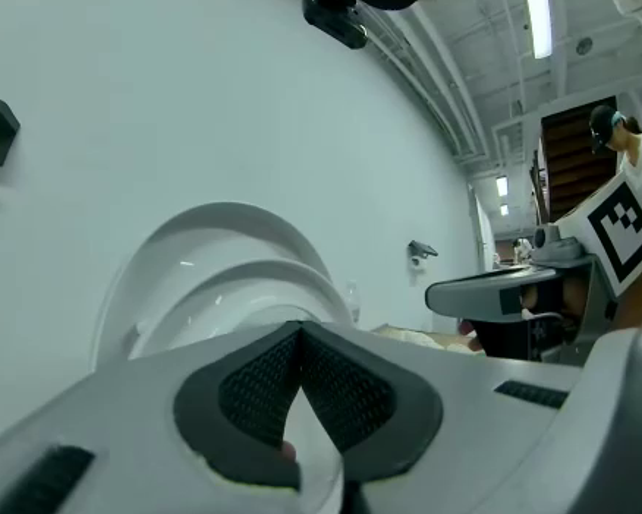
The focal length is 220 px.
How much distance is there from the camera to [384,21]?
102.7 centimetres

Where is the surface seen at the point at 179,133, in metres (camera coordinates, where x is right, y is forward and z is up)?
(-0.336, 0.409, 0.284)

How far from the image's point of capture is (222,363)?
0.072 metres

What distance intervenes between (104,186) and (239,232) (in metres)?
0.324

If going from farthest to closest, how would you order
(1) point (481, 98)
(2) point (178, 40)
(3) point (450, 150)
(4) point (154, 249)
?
(3) point (450, 150)
(1) point (481, 98)
(2) point (178, 40)
(4) point (154, 249)

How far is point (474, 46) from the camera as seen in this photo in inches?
54.22

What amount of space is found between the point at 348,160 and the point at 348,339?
2.997 ft

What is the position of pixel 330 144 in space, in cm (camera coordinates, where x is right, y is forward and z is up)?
(4.5, 80.6, 44.5)

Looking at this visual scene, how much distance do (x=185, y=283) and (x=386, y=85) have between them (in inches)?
72.93

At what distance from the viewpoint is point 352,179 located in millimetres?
896

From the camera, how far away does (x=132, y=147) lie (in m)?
0.337

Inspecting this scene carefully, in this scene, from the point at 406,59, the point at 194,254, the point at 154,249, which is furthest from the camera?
the point at 406,59

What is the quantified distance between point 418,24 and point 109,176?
6.757 ft

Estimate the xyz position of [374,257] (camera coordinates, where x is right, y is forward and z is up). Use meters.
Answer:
(0.233, 0.971, -0.003)

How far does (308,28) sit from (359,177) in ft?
2.800

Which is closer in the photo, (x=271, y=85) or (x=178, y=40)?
(x=178, y=40)

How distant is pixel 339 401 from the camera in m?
0.088

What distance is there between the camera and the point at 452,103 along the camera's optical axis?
1809 millimetres

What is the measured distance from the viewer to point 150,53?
0.318 metres

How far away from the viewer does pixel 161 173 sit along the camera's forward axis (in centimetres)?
39.0

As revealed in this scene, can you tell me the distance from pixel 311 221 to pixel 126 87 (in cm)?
64.0

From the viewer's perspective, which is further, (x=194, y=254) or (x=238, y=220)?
(x=238, y=220)

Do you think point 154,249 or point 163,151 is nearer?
point 154,249
